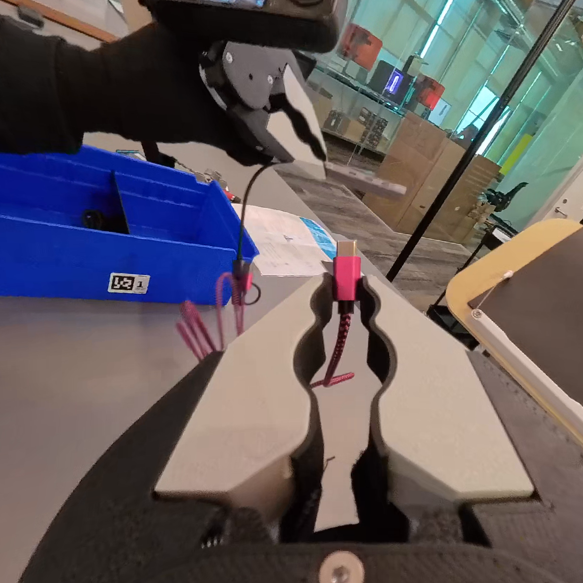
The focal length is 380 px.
point <514, 317> range from camera: 45.1 cm
the pink plug @ <345, 271> depth value: 14.3 cm
closer: point <195, 205> or the table @ <17, 400>: the table @ <17, 400>
point <278, 415> depth from viewpoint: 7.7 cm
estimated depth of point <224, 125>: 31.9 cm
far object point <123, 43> vs point <202, 284>: point <202, 284>
distance camera to point <153, 183>: 61.5 cm
the pink plug @ <345, 271> distance from point <514, 317>: 41.1 cm
